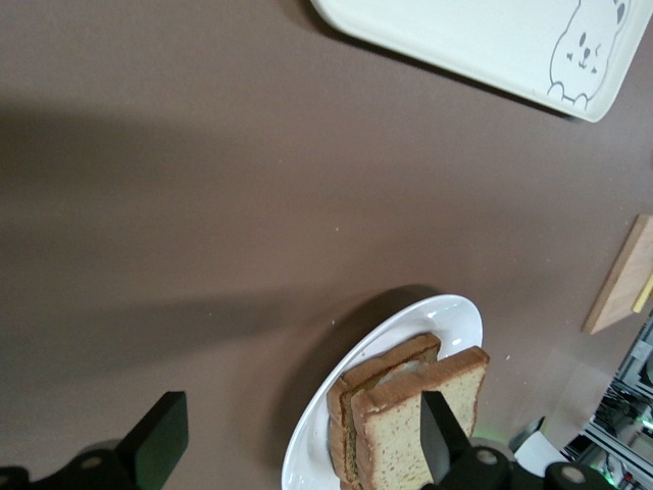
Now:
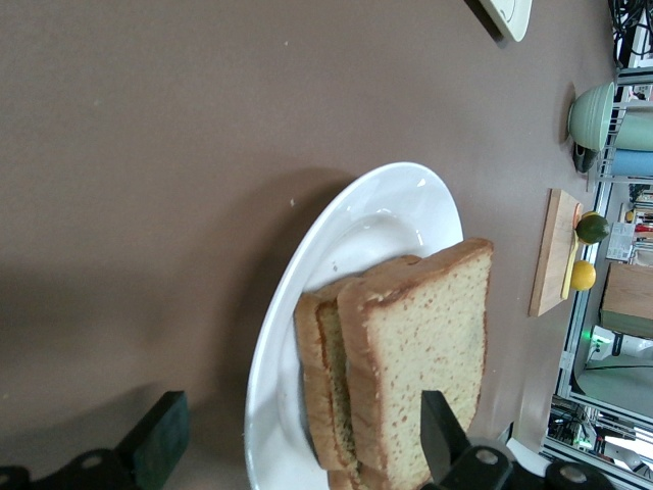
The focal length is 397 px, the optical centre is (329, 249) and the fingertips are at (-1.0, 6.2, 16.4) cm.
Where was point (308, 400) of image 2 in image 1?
[331, 438]
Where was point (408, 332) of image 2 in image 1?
[400, 423]
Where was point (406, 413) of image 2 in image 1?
[394, 466]
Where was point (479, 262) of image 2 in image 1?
[472, 373]
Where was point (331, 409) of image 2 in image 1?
[344, 449]
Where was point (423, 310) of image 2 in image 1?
[415, 409]
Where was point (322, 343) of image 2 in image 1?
[342, 413]
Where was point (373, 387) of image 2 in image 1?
[368, 454]
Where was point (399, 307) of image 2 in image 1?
[393, 411]
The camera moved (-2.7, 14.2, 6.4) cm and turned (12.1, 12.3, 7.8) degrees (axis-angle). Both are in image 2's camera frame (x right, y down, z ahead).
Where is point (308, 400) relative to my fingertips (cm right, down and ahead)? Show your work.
Same point in image 1: (331, 438)
Lens distortion: small
Without the rotation = (331, 438) rotated by (-12.1, -12.3, -7.8) degrees = (275, 562)
Parallax in y = 562 - 400 = 162 px
Pixels from centre = 562 - 249 = 313 px
Depth = (focal length * move down - pixels from centre * move ahead) / parallax = (397 * 14.2 - 313 * 6.4) / 162 = (5637.4 - 2003.2) / 162 = 3634.2 / 162 = 22.4 cm
Right of the camera = (x - centre x) * depth / focal length = (308 - 329) * 22.4 / 397 = -1.2 cm
Down from the camera = (y - centre y) * depth / focal length = (400 - 249) * 22.4 / 397 = 8.5 cm
From the fingertips = (right, down, depth) - fingertips = (-1.2, 8.5, 22.4) - (-1.0, 6.2, 16.4) = (-0.2, 2.3, 6.0) cm
Would closing now pinch that exact spot? no
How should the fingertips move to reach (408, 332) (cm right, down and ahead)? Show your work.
Same point in image 1: (400, 423)
Lens distortion: small
Without the rotation = (400, 423) rotated by (-12.1, -12.3, -7.8) degrees = (349, 522)
Parallax in y = 522 - 332 = 190 px
Pixels from centre = 522 - 249 = 273 px
Depth = (focal length * move down - pixels from centre * move ahead) / parallax = (397 * 14.2 - 273 * 6.4) / 190 = (5637.4 - 1747.2) / 190 = 3890.2 / 190 = 20.5 cm
Right of the camera = (x - centre x) * depth / focal length = (408 - 329) * 20.5 / 397 = 4.1 cm
Down from the camera = (y - centre y) * depth / focal length = (332 - 249) * 20.5 / 397 = 4.3 cm
From the fingertips = (right, down, depth) - fingertips = (4.1, 4.3, 20.5) - (-1.0, 6.2, 16.4) = (5.1, -1.9, 4.1) cm
Would closing now pinch that exact spot? no
